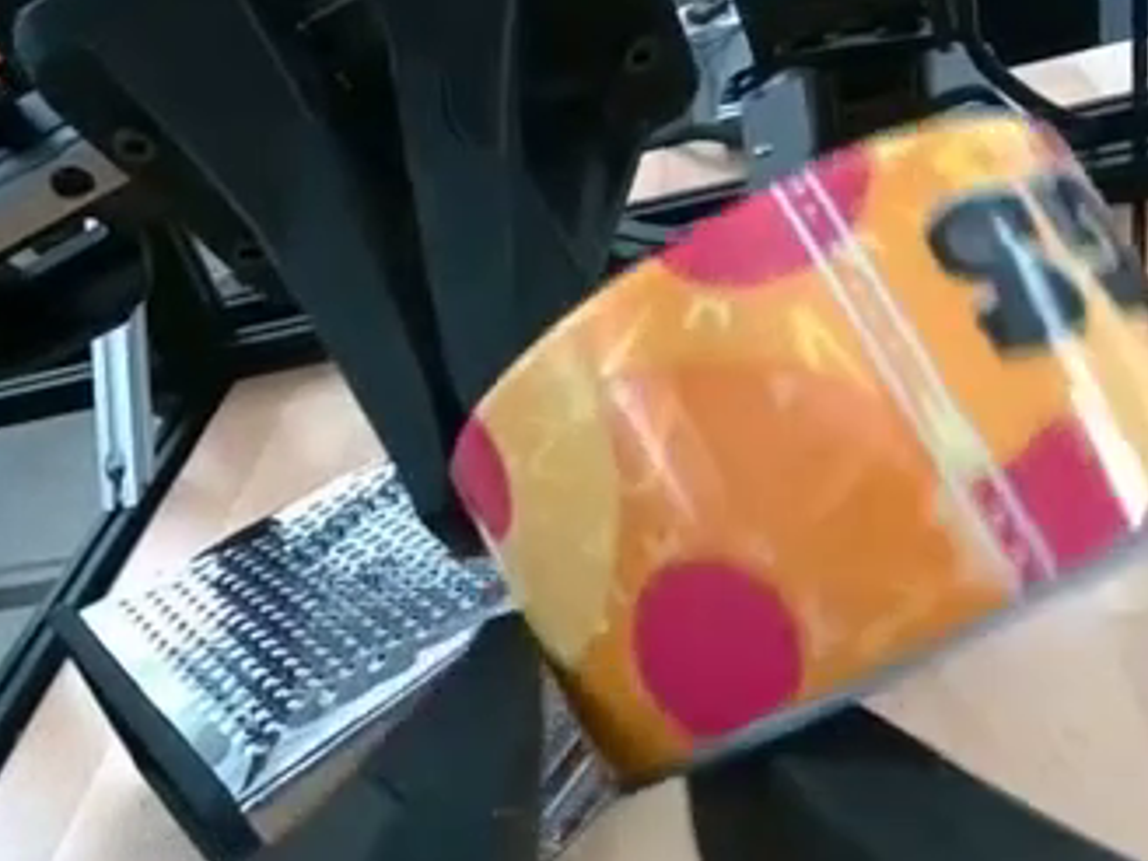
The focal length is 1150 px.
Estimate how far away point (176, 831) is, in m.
0.36
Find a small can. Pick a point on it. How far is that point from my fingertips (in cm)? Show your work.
Where the fingertips would meet: at (633, 676), depth ~ 10.9 cm
Small can: at (880, 407), depth ~ 7.4 cm
Ahead = object depth - fingertip depth = 7.4 - 10.9 = -3.5 cm
Right of the fingertips ~ 1.3 cm
Down from the fingertips ~ -2.3 cm
Straight-line distance = sqrt(ahead**2 + right**2 + down**2) = sqrt((-3.5)**2 + 1.3**2 + (-2.3)**2) = 4.4 cm
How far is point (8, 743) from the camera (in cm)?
43.1
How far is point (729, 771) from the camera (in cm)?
9.2
